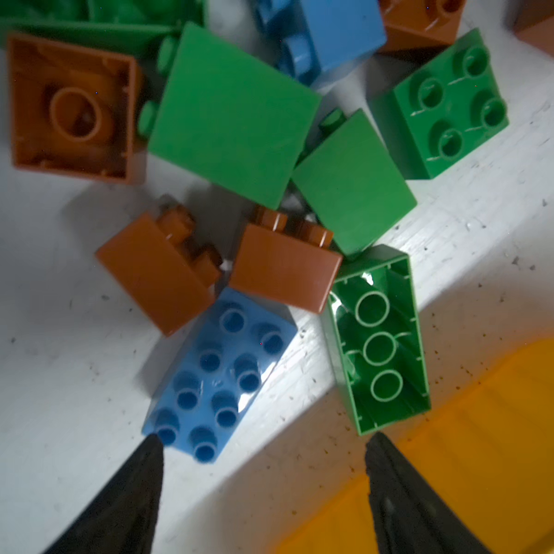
Q: displacement to the upturned green oblong brick near (375, 345), fingertip origin, gripper axes
In inches, please.
A: Right by 1.8 inches, up by 0.3 inches and forward by 1.4 inches
Q: Move the jaws to point at the light blue eight-stud brick near (221, 379): how far each way? In inches, please.
A: Left by 0.6 inches and up by 0.1 inches
